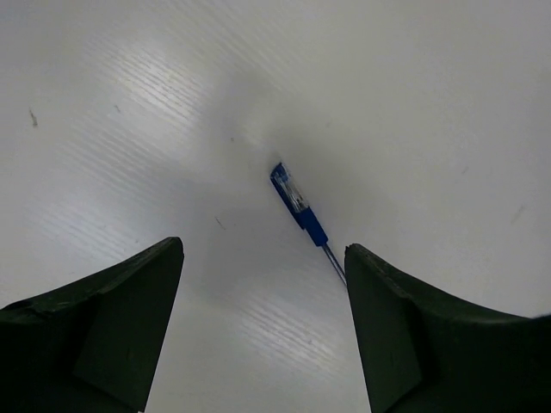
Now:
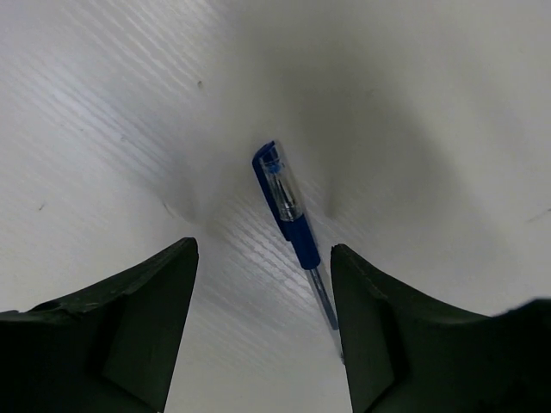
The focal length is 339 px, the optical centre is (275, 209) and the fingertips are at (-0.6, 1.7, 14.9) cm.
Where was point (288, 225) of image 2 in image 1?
[300, 215]
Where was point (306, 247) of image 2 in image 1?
[316, 229]
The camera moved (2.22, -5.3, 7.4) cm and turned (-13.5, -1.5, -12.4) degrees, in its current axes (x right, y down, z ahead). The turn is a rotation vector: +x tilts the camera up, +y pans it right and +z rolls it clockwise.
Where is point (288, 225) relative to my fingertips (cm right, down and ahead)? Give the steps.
In image 1: (300, 215)
Lens distortion: small
With the camera's turn undone = (300, 215) rotated by (13.5, 1.5, 12.4) degrees = (316, 141)
Shift in y = 141 - 225 = -84 px
Pixels from centre = 141 - 209 = -68 px
Depth = (focal length · move down - pixels from centre · move ahead) / shift = (339 · (-5.3) - (-68) · 7.4) / (-84) = (-1796.7 - (-503.2)) / (-84) = -1293.5 / (-84) = 15.4 cm
Right of the camera = (x - centre x) · depth / focal length = (288 - 275) · 15.4 / 339 = 0.6 cm
Down from the camera = (y - centre y) · depth / focal length = (225 - 209) · 15.4 / 339 = 0.7 cm
Offset = (right, down, depth) - fingertips = (0.6, 0.7, 15.4) - (-0.6, 1.7, 14.9) = (1.2, -1.0, 0.5) cm
Between the fingers? maybe
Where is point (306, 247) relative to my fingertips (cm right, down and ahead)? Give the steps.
In image 1: (316, 229)
Lens distortion: small
With the camera's turn undone = (316, 229) rotated by (13.5, 1.5, 12.4) degrees = (329, 159)
Shift in y = 159 - 247 = -88 px
Pixels from centre = 159 - 209 = -50 px
Depth = (focal length · move down - pixels from centre · move ahead) / shift = (339 · (-5.3) - (-50) · 7.4) / (-88) = (-1796.7 - (-370)) / (-88) = -1426.7 / (-88) = 16.2 cm
Right of the camera = (x - centre x) · depth / focal length = (306 - 275) · 16.2 / 339 = 1.5 cm
Down from the camera = (y - centre y) · depth / focal length = (247 - 209) · 16.2 / 339 = 1.8 cm
Offset = (right, down, depth) - fingertips = (1.5, 1.8, 16.2) - (-0.6, 1.7, 14.9) = (2.1, 0.1, 1.3) cm
Between the fingers? maybe
